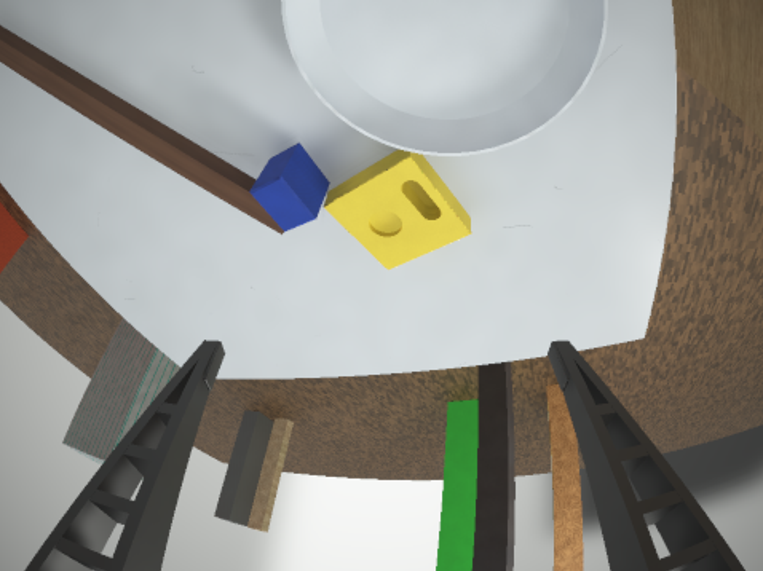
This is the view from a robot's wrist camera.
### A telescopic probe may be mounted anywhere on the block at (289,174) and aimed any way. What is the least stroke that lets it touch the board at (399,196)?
0.2 inches

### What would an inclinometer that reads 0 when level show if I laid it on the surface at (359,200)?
0°

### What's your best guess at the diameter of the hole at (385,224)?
0.8 inches

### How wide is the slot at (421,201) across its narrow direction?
0.4 inches

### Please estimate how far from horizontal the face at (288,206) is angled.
0°

